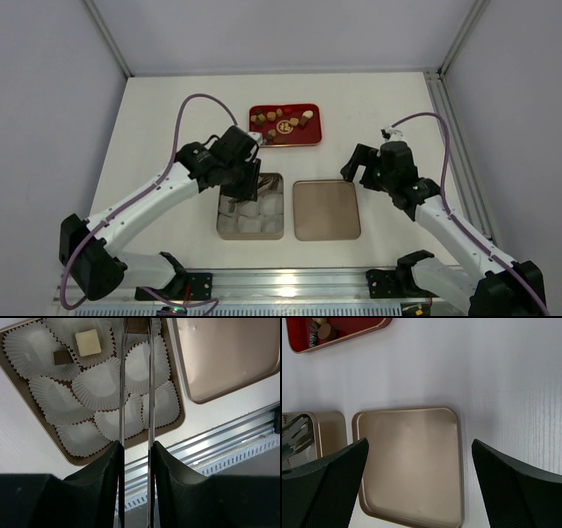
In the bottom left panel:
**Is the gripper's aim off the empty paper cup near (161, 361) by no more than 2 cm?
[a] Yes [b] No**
b

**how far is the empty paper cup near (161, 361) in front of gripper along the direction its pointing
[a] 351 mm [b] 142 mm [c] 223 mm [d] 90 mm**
b

